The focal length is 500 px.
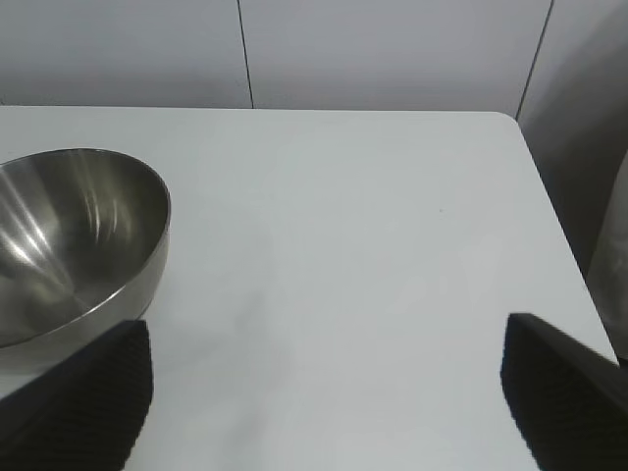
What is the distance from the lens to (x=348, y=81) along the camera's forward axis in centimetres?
71.5

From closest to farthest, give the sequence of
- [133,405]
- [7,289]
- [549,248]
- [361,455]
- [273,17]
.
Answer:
1. [133,405]
2. [361,455]
3. [7,289]
4. [549,248]
5. [273,17]

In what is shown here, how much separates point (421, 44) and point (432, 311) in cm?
39.2

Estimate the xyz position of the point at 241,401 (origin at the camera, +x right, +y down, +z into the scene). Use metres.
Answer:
(-0.056, 0.133, 0.379)

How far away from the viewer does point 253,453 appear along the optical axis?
0.350m

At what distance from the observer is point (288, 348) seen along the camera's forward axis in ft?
1.359

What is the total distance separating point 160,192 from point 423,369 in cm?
26.4

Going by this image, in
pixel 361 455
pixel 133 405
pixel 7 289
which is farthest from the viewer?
pixel 7 289

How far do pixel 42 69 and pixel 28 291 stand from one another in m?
0.414

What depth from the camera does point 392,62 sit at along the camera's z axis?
0.691 m

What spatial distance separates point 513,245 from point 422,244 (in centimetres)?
9.1

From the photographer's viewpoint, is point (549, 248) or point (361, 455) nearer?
point (361, 455)

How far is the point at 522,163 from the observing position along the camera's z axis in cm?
61.8

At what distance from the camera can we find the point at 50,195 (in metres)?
0.482

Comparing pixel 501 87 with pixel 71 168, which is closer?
pixel 71 168

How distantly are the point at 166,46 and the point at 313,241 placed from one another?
375 millimetres

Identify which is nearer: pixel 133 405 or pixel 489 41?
pixel 133 405

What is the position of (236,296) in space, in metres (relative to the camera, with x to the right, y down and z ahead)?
(-0.073, 0.065, 0.456)

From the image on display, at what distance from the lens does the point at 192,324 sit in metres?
0.433

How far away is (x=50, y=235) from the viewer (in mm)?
485

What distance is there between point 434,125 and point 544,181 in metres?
0.240

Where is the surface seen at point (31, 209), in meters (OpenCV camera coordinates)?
(-0.268, -0.014, 0.478)

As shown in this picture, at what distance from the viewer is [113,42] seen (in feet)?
2.265
